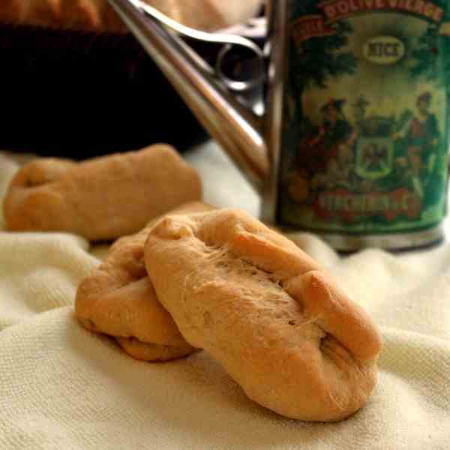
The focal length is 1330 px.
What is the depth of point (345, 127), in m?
0.647
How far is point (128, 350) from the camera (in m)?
0.530
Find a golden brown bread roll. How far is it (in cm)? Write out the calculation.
Pixel: (264, 313)
Endpoints: (158, 223), (365, 399)
Size in pixels = √((365 − 158)² + (399 − 223)²) = 272 px
Physical size ≈ 10.0 cm
Distance = focal length × physical size / size in pixels = 1330 × 10.0 / 272 = 48.9 cm
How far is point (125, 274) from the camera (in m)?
0.546
